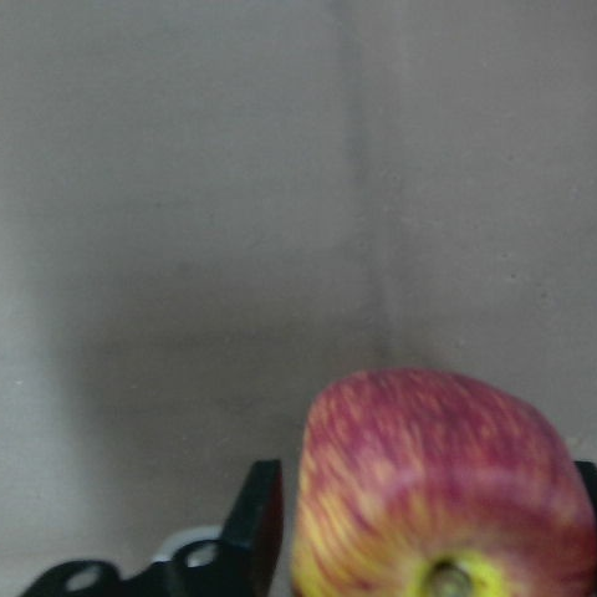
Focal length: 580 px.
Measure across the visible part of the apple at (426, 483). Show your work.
Physical size ~ 5.6 cm
Endpoints: (299, 483), (581, 483)
Size in pixels = 581 - 299 = 282 px
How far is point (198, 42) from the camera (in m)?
0.141
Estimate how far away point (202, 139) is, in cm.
14.8
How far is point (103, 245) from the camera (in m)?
0.156
